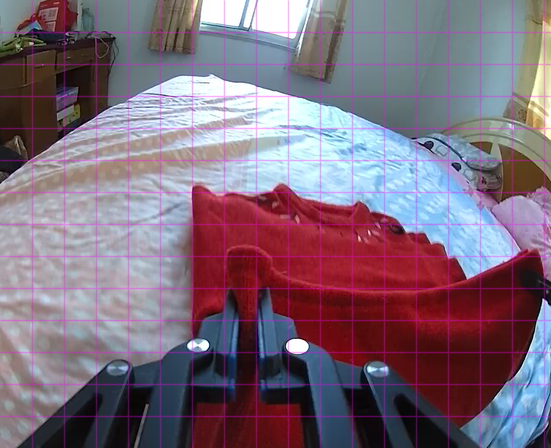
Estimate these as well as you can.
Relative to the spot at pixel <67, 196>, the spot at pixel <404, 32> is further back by 59.4 inches.
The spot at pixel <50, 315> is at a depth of 5.4 inches.
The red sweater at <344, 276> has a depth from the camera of 10.7 inches.
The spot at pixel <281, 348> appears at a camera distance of 3.0 inches.
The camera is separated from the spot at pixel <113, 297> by 7.0 inches.
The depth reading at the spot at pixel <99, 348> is 5.6 inches.
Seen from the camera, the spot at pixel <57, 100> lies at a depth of 44.2 inches.
